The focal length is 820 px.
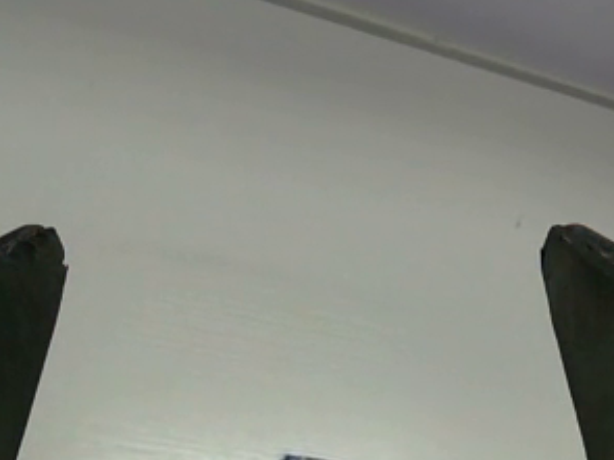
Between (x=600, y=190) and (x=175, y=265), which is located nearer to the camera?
(x=175, y=265)

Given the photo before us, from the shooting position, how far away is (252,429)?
1.563ft

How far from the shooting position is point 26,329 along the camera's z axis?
0.449ft

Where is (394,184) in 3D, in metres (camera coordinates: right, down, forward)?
(0.069, -0.037, 0.640)

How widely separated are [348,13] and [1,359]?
0.673 metres

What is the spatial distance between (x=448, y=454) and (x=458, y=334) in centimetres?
9.2

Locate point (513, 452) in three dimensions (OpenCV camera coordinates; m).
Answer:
(0.135, 0.144, 0.542)

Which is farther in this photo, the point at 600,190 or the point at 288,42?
the point at 600,190

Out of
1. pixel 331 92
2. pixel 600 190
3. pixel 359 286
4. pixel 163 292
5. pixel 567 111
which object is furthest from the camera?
pixel 567 111

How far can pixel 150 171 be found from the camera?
21.63 inches

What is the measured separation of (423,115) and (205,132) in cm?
21.1

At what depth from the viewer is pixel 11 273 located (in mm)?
130

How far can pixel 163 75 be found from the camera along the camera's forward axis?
1.986 ft

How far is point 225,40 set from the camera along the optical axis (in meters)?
0.654

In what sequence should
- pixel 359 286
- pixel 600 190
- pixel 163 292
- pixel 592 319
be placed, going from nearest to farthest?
pixel 592 319 < pixel 163 292 < pixel 359 286 < pixel 600 190

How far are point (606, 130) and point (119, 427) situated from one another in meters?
0.582

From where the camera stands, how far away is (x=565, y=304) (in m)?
0.141

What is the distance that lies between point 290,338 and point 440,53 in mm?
382

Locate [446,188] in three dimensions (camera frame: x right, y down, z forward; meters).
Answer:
(0.114, -0.034, 0.661)

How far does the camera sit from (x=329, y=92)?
26.39 inches

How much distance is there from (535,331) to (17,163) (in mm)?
384

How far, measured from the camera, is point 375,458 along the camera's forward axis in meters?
0.498

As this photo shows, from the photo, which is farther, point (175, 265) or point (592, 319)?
point (175, 265)
